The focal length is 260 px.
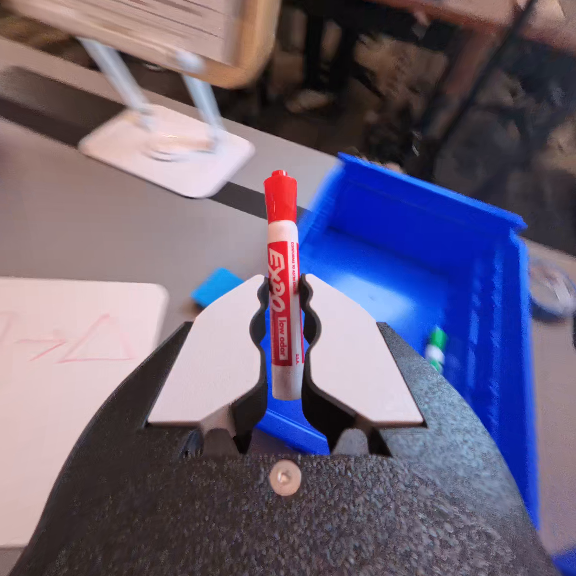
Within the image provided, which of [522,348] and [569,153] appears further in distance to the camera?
[569,153]

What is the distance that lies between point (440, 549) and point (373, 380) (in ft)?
0.119

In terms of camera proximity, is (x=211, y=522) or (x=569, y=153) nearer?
(x=211, y=522)

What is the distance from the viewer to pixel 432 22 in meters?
1.094

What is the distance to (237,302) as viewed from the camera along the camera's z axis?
0.343 feet

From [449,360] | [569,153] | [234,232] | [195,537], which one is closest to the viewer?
[195,537]

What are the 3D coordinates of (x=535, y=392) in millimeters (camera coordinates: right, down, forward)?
(314, 134, 333)

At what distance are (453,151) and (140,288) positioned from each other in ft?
7.360

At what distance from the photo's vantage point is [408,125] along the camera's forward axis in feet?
5.400

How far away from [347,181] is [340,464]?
0.326 meters

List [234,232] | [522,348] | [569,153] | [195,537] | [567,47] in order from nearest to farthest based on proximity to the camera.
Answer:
[195,537]
[522,348]
[234,232]
[567,47]
[569,153]

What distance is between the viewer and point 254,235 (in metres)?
0.365

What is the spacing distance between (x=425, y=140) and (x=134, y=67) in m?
2.153

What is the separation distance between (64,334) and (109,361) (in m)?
0.059

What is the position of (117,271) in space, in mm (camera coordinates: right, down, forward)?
(-207, -20, 314)

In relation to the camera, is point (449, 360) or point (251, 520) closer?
point (251, 520)

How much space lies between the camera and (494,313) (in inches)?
9.96

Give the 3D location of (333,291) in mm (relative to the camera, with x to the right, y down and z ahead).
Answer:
(19, 2, 113)

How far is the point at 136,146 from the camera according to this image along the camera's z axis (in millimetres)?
423

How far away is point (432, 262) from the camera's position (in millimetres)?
366

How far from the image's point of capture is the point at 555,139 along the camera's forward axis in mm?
2123

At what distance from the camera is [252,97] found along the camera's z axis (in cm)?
190.8

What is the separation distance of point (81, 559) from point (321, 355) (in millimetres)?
63
